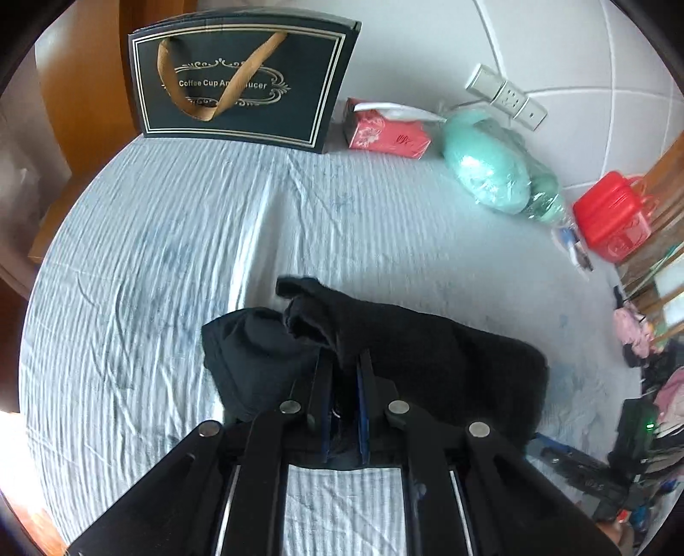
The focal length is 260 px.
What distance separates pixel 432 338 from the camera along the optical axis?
0.608ft

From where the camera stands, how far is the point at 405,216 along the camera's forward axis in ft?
0.959

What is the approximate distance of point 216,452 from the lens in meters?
0.056

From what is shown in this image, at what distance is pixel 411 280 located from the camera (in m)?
0.256

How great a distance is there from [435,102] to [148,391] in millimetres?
700

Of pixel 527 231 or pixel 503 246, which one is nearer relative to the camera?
pixel 503 246

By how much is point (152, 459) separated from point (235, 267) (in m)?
0.180

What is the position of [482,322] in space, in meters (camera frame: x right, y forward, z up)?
(0.155, 0.259, -0.037)

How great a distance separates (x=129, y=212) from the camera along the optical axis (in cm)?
20.4

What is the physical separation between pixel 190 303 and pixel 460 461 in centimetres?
21.0

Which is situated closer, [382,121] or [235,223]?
[235,223]

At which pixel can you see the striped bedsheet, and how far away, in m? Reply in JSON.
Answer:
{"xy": [150, 265], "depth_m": 0.192}

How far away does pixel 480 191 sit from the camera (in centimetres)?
32.2

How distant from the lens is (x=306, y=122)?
25.7cm

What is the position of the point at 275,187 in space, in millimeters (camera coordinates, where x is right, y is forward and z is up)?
(-70, 261, 108)

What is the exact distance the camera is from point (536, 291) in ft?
1.029

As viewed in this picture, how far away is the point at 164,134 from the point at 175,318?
0.263 metres

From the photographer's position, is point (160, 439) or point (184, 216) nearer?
point (160, 439)
